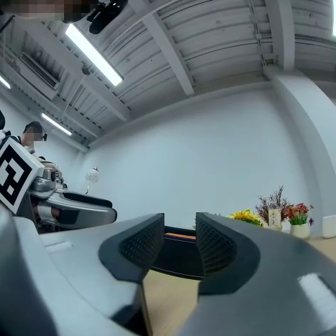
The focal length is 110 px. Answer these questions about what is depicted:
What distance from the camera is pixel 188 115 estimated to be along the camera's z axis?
1.563 metres

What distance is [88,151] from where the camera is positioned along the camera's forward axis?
147.45 inches

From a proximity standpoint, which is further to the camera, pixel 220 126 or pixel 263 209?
pixel 220 126

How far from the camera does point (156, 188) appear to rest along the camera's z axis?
1.383m

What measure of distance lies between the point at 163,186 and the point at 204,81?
1896mm

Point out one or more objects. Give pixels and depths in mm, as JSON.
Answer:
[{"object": "container", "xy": [176, 259], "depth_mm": 197}]

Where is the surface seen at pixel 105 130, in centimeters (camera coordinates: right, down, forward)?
(-204.4, -117.2, 320.3)

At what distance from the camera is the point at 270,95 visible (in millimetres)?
912

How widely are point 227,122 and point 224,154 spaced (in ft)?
1.524

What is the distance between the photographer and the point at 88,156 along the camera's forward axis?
11.539ft

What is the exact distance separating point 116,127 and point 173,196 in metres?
2.556

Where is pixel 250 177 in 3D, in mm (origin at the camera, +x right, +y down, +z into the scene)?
(749, 96, 833)

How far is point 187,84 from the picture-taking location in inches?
55.70

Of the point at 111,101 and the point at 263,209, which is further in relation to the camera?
the point at 111,101

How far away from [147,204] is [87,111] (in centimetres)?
328.0

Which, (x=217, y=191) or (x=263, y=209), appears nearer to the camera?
(x=263, y=209)

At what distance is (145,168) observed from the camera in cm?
163.5

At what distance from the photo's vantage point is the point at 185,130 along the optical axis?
1.473 m
